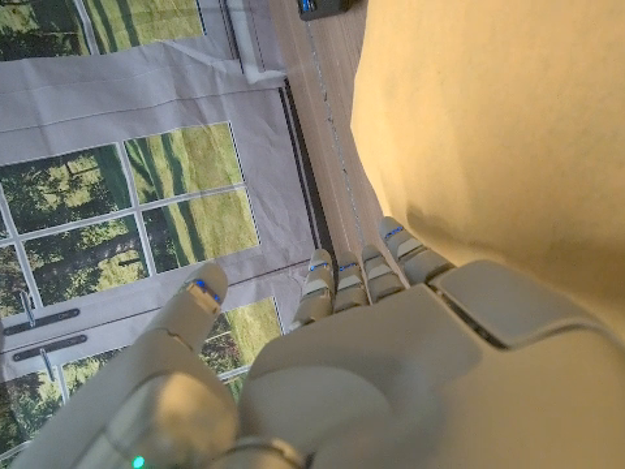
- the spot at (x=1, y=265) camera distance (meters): 0.538
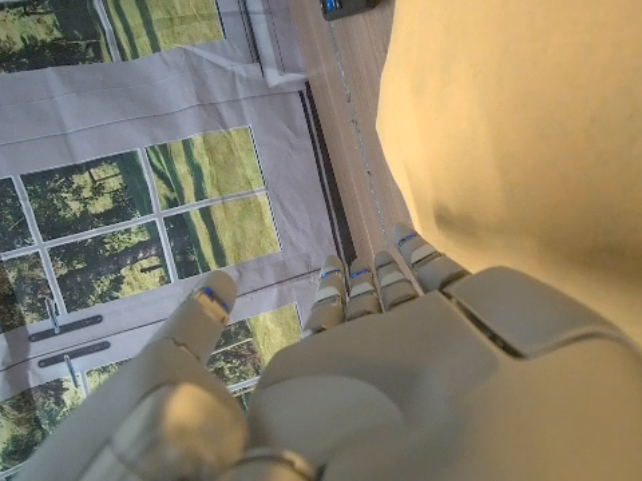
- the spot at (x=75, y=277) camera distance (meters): 0.564
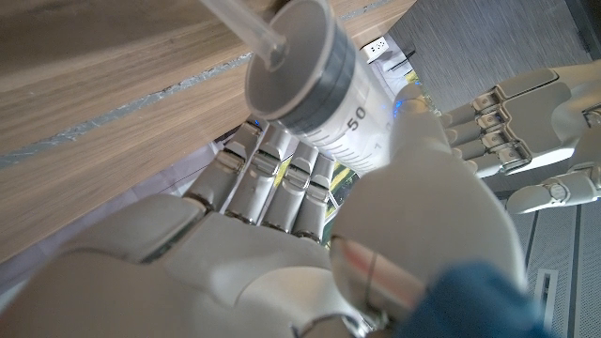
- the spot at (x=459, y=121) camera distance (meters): 0.235
